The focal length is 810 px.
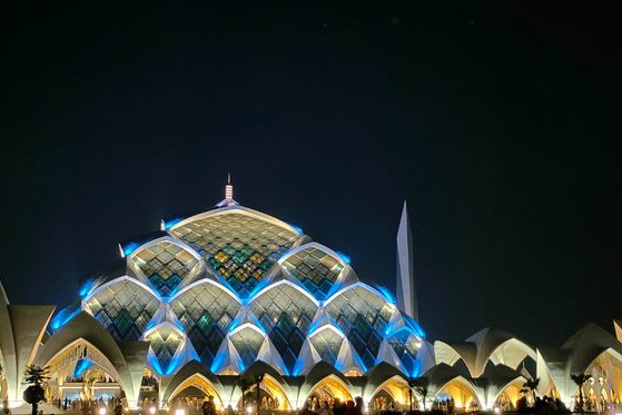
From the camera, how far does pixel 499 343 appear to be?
52.2 metres

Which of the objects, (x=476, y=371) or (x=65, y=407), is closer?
(x=65, y=407)

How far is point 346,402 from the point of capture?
18.3 m

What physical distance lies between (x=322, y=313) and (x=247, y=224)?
11.8 metres

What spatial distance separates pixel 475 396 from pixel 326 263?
590 inches

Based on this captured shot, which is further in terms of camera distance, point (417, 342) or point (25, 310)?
point (417, 342)

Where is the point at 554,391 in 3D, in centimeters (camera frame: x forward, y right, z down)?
(5006, 1497, 1130)

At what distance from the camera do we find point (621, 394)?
50542 mm

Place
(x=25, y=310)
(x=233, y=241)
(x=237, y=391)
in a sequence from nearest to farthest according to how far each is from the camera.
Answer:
(x=25, y=310), (x=237, y=391), (x=233, y=241)

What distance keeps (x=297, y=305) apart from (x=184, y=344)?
8800mm

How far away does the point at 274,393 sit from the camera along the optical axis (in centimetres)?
5084

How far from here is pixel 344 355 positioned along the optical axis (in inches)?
2119

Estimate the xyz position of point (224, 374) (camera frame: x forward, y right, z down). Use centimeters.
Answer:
(5039, -543, 1045)

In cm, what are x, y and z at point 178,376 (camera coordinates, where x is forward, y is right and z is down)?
(4767, -785, 1003)

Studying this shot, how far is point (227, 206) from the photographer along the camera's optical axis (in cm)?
6447

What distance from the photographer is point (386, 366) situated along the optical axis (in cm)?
5011

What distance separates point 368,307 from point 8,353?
27.1m

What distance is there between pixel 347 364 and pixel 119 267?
16626 mm

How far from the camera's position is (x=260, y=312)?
54639 millimetres

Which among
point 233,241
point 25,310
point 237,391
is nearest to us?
point 25,310

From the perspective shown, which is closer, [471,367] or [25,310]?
[25,310]

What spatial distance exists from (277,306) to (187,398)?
878 centimetres

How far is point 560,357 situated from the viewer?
152 ft
